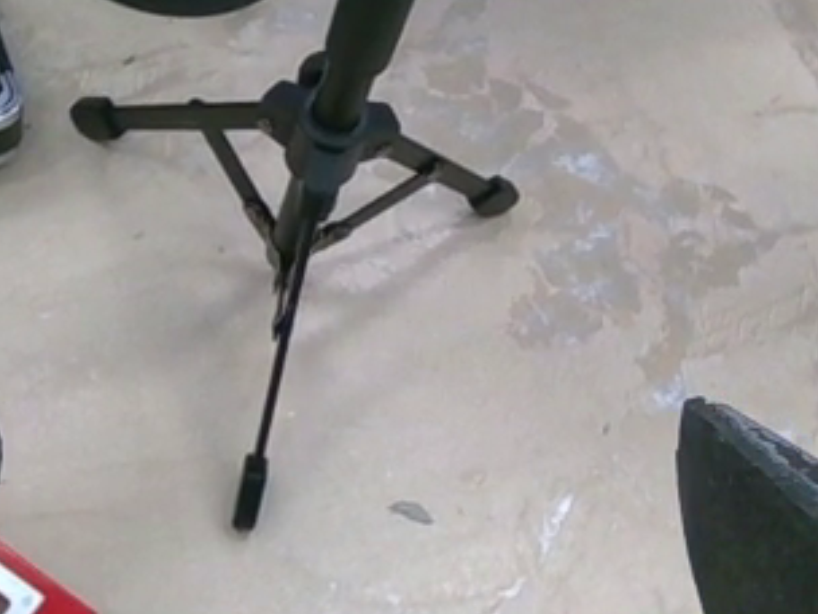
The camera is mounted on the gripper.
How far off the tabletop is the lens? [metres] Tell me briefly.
The lens's height over the tabletop is 0.366 meters.
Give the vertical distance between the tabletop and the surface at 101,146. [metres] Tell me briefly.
Measured up from the tabletop, the surface at 101,146 is at 0.000 meters.
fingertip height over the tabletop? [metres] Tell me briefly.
To bring its tips level with the tabletop, the hand must descend 0.228 meters.
